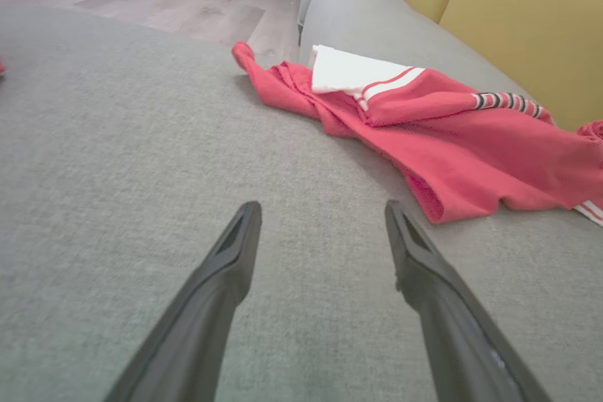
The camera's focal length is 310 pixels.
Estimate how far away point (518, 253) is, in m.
0.20
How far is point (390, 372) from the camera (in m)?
0.13
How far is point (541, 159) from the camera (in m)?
0.24
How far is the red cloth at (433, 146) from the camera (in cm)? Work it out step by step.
True size ≈ 28.5 cm
Opposite edges: (254, 87), (589, 198)
Size in pixels = √((589 - 254)² + (198 - 87)²) = 353 px
Depth = focal length × true size / size in pixels = 310 × 28.5 / 353 = 25.0 cm
